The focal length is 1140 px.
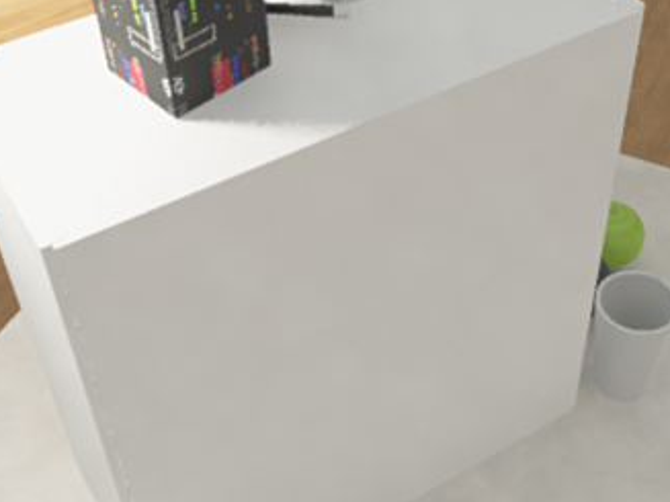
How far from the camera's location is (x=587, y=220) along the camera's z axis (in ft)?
2.640

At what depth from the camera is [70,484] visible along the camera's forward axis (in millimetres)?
958

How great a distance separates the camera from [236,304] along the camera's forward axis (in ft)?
2.176

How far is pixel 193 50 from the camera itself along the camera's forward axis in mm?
610

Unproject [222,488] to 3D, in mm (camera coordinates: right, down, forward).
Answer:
(-75, 159, 776)

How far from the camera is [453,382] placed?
848 millimetres

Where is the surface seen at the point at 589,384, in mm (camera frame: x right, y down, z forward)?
(225, 118, 1003)

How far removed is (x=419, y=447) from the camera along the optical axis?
0.883 metres

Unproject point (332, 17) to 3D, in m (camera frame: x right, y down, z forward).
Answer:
(-0.001, -0.142, 0.690)

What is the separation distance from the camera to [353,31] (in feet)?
2.236

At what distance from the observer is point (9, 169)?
60.7 cm

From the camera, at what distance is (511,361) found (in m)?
0.875
